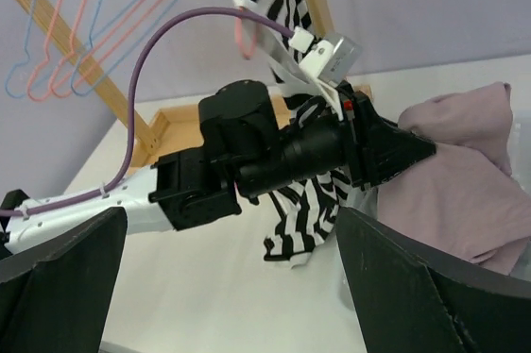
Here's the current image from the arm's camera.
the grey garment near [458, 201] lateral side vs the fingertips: right
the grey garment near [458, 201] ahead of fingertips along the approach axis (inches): 5.8
